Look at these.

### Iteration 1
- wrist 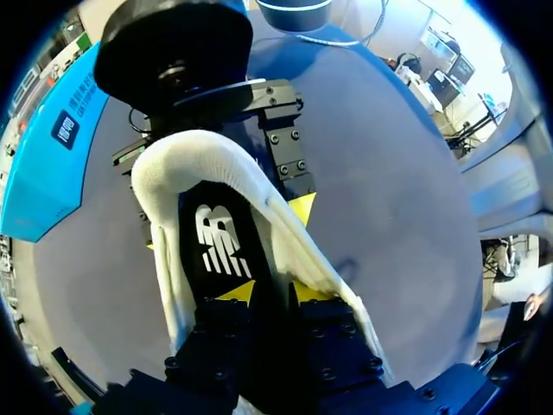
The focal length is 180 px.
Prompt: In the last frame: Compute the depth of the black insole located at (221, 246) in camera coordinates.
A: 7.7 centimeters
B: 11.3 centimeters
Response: B

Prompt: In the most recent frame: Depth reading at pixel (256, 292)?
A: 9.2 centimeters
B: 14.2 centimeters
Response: A


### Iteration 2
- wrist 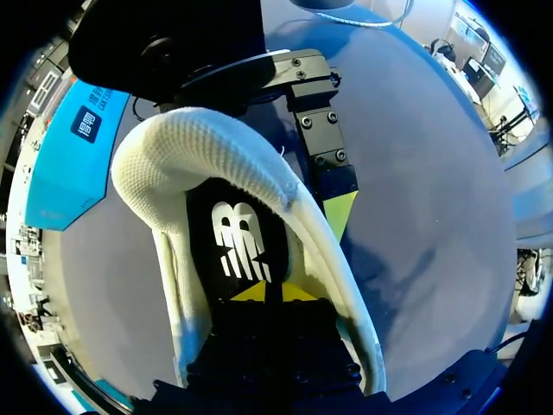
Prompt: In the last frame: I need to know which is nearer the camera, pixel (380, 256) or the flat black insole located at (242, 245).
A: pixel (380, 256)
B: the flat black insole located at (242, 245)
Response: B

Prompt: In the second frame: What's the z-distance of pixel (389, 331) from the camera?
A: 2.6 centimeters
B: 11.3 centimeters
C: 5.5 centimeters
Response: B


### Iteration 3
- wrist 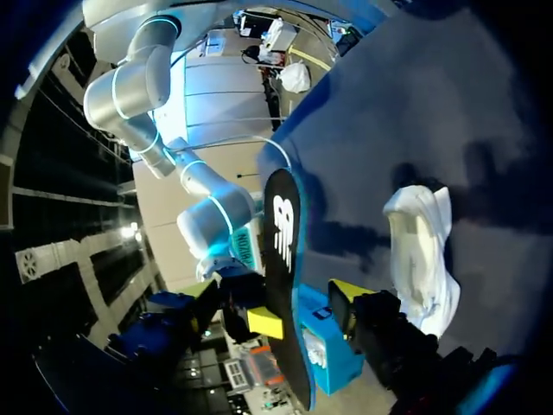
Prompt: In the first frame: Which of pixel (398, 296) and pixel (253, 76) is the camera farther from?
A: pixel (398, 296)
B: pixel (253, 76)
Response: B


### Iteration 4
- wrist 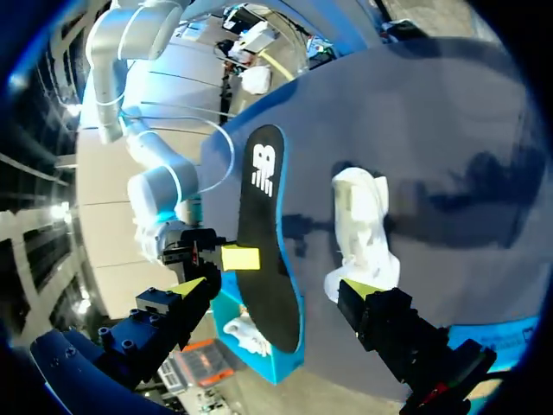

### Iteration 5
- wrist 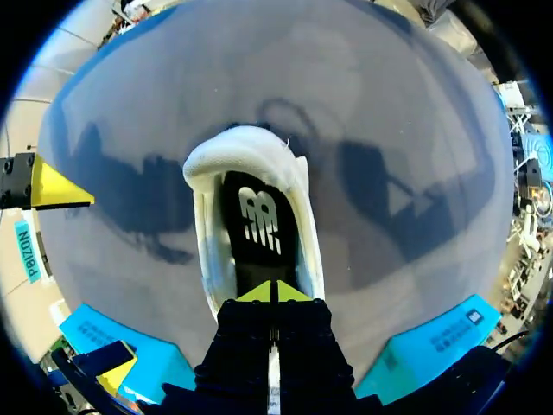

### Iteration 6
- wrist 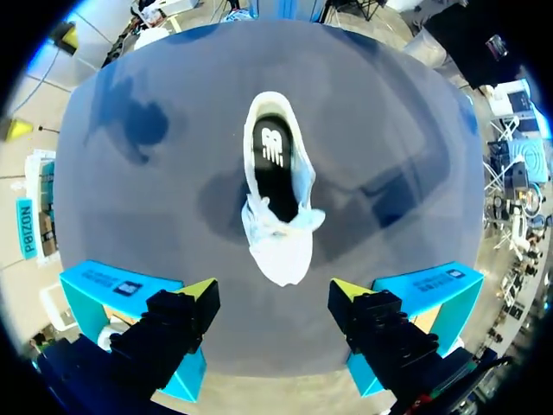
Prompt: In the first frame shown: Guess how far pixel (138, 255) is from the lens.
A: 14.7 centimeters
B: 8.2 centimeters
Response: A

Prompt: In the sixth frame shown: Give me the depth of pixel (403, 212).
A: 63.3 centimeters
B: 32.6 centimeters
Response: B

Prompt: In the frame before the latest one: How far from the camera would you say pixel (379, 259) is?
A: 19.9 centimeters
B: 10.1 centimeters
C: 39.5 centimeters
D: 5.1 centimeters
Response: A

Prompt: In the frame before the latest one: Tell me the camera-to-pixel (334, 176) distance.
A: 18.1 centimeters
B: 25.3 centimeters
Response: A

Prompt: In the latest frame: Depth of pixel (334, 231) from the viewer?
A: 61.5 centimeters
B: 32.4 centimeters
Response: B

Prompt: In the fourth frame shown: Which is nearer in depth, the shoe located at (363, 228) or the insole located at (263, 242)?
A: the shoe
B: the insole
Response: B

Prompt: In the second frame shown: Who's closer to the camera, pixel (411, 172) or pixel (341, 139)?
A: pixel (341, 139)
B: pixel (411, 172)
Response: A

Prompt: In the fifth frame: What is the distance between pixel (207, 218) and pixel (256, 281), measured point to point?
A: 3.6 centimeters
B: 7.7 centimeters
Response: B

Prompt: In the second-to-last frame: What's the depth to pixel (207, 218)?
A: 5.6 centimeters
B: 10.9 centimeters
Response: B

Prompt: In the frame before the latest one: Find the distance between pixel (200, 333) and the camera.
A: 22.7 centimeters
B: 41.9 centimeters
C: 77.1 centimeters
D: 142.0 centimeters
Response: A

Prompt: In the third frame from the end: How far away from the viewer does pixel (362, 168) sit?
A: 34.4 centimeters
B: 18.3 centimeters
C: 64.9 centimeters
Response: A

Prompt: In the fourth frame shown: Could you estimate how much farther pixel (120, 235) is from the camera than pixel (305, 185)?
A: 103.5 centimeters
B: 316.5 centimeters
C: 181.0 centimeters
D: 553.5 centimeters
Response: A

